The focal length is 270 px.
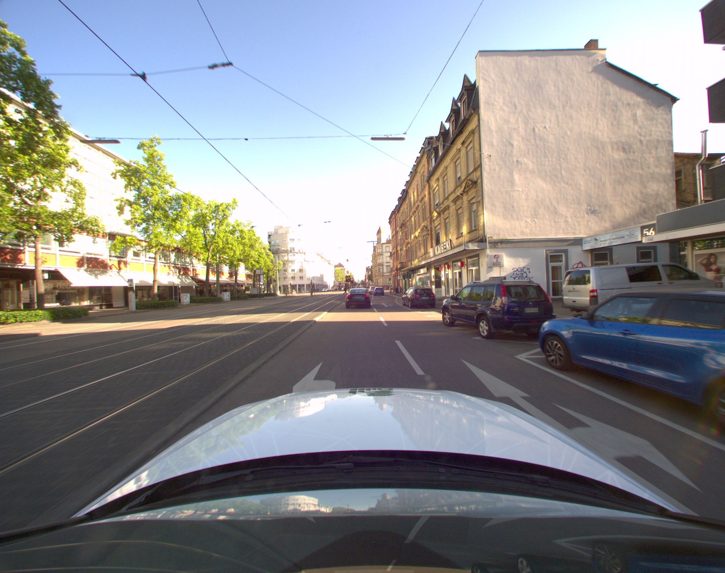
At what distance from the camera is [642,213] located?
1704 cm

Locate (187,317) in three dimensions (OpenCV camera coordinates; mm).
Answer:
(-12300, 2189, 18539)

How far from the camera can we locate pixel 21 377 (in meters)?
5.06

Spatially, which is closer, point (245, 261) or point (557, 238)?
point (557, 238)

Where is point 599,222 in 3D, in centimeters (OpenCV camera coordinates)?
(1452, -384, 1700)

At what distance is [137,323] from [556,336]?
20.6m

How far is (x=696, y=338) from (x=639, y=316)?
0.80m

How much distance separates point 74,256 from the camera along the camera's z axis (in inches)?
959

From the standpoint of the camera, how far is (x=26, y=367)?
586 centimetres

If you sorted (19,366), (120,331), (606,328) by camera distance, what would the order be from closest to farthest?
(606,328), (19,366), (120,331)

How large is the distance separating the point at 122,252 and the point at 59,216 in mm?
12508

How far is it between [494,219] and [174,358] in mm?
17207

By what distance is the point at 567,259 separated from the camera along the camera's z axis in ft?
55.3

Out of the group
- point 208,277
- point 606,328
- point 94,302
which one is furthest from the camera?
point 208,277

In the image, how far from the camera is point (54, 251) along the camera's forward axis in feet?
75.0

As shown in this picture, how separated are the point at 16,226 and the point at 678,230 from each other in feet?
120

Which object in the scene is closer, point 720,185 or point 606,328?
point 606,328

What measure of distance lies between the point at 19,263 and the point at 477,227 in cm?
3344

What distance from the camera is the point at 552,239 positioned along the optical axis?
16.8 meters

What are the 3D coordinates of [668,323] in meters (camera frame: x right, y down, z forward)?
(3.81, 0.48, 3.44)

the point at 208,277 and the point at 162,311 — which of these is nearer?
the point at 162,311

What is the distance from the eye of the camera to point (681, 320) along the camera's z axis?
3248 millimetres

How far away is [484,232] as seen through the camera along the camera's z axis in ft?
55.7
